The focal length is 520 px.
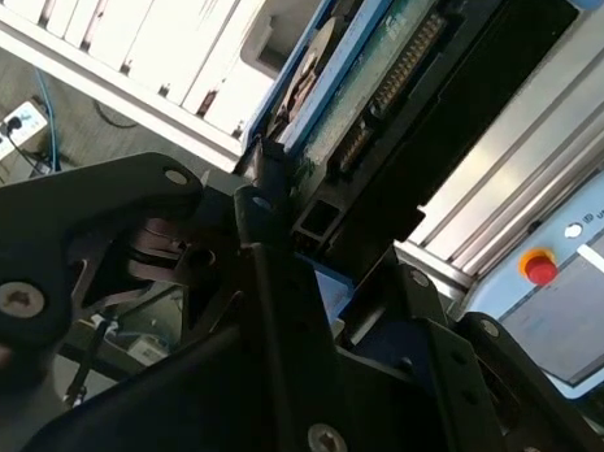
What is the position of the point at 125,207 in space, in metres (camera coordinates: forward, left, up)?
(0.093, 0.032, 0.003)

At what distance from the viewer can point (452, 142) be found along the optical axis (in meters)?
0.11

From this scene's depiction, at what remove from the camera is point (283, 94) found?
201 mm

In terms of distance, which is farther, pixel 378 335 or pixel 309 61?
pixel 309 61

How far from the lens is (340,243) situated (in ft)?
0.40

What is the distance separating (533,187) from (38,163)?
126.9 cm

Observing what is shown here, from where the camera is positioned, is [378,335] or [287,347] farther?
[378,335]

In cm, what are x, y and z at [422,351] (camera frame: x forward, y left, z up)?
(9.8, -2.3, -2.4)

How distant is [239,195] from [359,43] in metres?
0.05

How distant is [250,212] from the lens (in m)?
0.11

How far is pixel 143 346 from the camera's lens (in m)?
1.74

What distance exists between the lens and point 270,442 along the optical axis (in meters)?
0.07

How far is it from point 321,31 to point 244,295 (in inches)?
5.05

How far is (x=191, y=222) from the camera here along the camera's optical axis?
0.11 m

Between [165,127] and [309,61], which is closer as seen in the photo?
[309,61]

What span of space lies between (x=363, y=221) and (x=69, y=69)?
1.459 ft

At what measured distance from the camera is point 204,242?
11.0 centimetres

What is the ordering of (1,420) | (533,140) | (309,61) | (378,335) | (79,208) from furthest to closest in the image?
(533,140) → (309,61) → (378,335) → (79,208) → (1,420)

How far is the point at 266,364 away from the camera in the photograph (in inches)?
2.90

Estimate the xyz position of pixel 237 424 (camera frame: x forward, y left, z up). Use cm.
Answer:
(6.9, 0.9, -2.7)

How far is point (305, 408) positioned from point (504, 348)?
66mm

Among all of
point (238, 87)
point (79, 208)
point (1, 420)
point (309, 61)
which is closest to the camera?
point (1, 420)

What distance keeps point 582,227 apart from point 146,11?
0.47m
